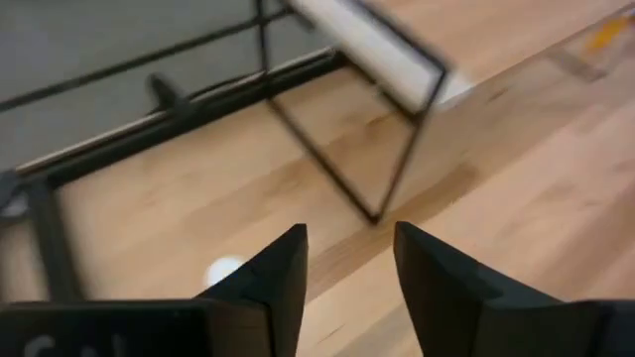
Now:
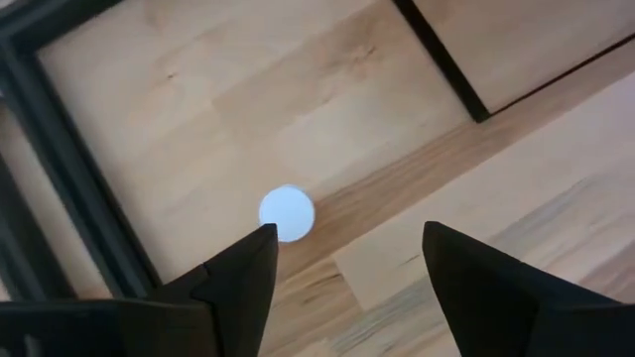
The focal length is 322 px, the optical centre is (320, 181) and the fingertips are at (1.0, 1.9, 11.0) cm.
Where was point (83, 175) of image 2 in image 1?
[69, 269]
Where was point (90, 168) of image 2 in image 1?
[75, 266]
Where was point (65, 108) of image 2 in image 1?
[67, 225]
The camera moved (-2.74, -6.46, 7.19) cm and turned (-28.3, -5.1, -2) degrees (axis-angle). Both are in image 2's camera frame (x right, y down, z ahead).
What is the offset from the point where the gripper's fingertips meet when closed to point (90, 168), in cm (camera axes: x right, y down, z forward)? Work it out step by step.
In image 1: (75, 266)
Lens distortion: small
Without the rotation = (75, 266) rotated by (28.3, 5.1, 2) degrees = (118, 96)
Disparity in y = 96 − 168 = -72 px
Pixels from centre = 96 − 181 = -85 px
Depth = (focal length × move down − pixels from centre × move ahead) ÷ disparity = (322 × (-6.46) − (-85) × 7.19) ÷ (-72) = (-2080.12 − (-611.15)) ÷ (-72) = -1468.97 ÷ (-72) = 20.4 cm
Right of the camera ≈ -14.8 cm
Down from the camera ≈ -0.9 cm
Offset = (right, down, depth) − fingertips = (-14.8, -0.9, 20.4) − (1.0, 1.9, 11.0) = (-15.8, -2.8, 9.4) cm
Between the fingers? no
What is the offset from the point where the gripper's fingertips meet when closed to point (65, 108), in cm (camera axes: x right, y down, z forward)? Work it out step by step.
In image 1: (67, 225)
Lens distortion: small
Without the rotation = (67, 225) rotated by (28.3, 5.1, 2) degrees = (98, 54)
Disparity in y = 54 − 108 = -54 px
Pixels from centre = 54 − 181 = -127 px
Depth = (focal length × move down − pixels from centre × move ahead) ÷ disparity = (322 × (-6.46) − (-127) × 7.19) ÷ (-54) = (-2080.12 − (-913.13)) ÷ (-54) = -1166.99 ÷ (-54) = 21.6 cm
Right of the camera ≈ -17.3 cm
Down from the camera ≈ -5.0 cm
Offset = (right, down, depth) − fingertips = (-17.3, -5.0, 21.6) − (1.0, 1.9, 11.0) = (-18.3, -6.9, 10.6) cm
Between the fingers? no
